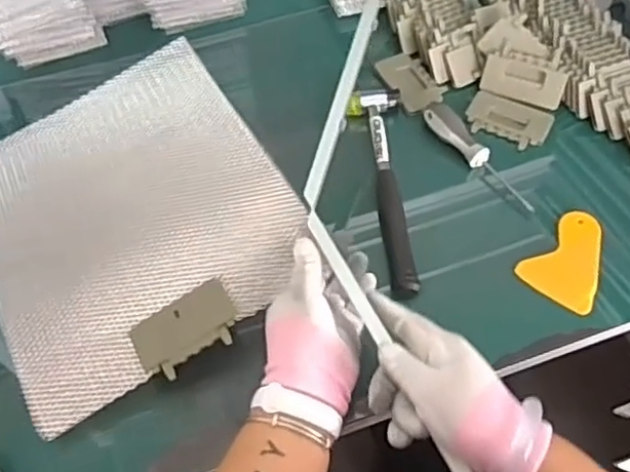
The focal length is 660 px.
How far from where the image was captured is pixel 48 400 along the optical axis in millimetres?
522

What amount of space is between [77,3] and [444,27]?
40.5 centimetres

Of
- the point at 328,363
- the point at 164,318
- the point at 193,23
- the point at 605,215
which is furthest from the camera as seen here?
the point at 605,215

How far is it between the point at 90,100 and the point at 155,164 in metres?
0.132

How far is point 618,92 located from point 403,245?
0.946 feet

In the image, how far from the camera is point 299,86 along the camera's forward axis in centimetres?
90.0

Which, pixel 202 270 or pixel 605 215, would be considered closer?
pixel 202 270

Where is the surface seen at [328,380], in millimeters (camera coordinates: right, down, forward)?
(10, 105, 480)

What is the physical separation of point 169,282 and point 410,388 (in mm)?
225

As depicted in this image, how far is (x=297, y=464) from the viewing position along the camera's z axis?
1.481ft

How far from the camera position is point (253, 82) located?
2.925 ft

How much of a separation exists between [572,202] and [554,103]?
12.60 inches

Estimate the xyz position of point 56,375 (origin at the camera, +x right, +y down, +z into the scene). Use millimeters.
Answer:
(-207, 111, 530)

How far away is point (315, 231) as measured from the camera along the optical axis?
552mm

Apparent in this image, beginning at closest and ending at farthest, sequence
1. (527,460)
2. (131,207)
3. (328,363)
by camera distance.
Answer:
(527,460) → (328,363) → (131,207)

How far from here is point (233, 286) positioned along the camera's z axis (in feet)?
1.805

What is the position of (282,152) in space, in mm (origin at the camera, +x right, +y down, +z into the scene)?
(-45, -117, 928)

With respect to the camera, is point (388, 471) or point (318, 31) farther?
point (318, 31)

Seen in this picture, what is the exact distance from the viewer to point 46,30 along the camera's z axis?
737 millimetres

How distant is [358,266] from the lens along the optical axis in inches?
21.95

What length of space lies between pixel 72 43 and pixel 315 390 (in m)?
0.523

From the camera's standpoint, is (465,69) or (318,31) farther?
(318,31)

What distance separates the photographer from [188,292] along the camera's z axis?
1.816 feet
